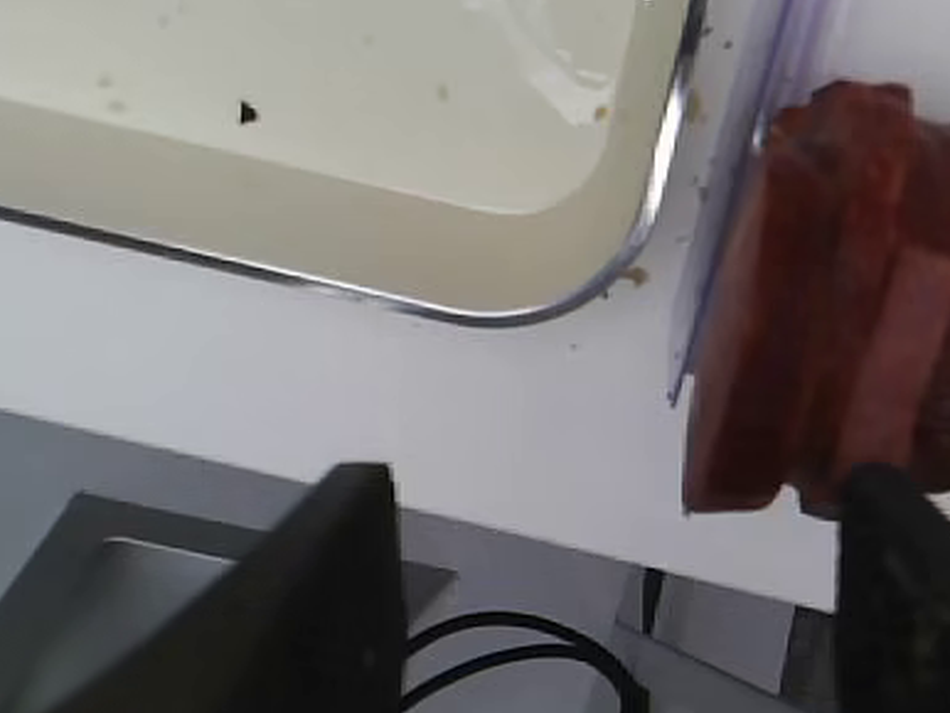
**Question:** What depth would a depth sensor at the camera report for the red-brown round meat patties at 887,306 in centimeters? Digits only.
**Answer:** 15.6

**Question:** What depth would a depth sensor at the camera report for the cream-white rectangular tray at 318,205 in centimeters? Digits only.
**Answer:** 21.6

**Question:** which direction should the robot hand go, and how much, to face the red-brown round meat patties at 887,306 straight on
Measure in centimeters. Digits only. Positive means left and up.
**Answer:** [-3.5, 0.8]

